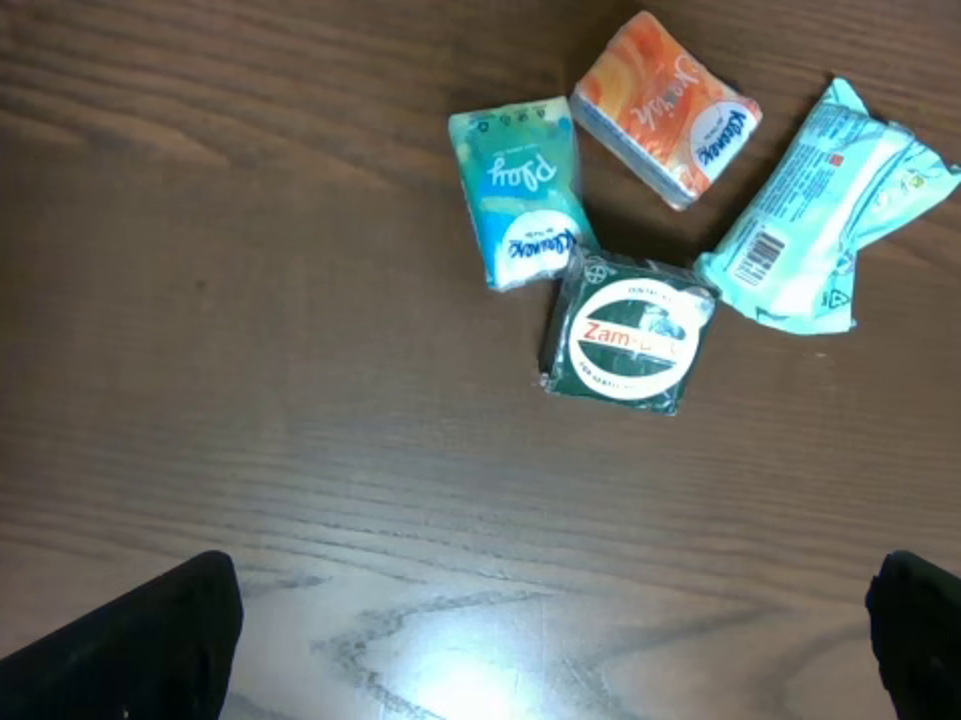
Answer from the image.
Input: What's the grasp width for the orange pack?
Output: 7.2cm.
